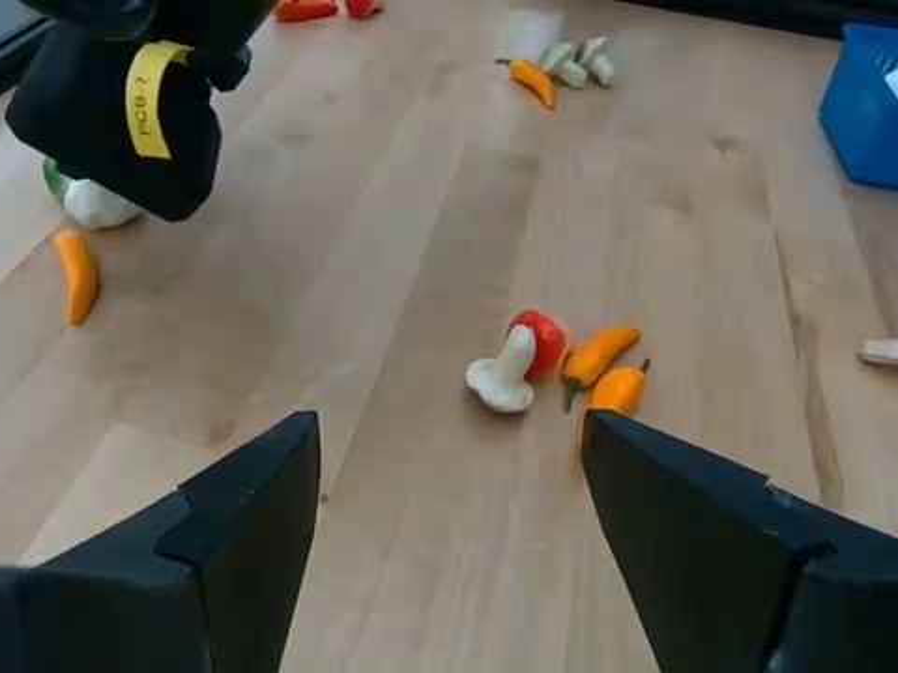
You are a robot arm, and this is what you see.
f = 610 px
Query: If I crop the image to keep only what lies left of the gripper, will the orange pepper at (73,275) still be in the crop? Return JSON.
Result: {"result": "yes"}
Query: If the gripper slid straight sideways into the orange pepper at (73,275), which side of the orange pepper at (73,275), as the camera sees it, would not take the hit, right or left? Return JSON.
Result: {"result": "left"}
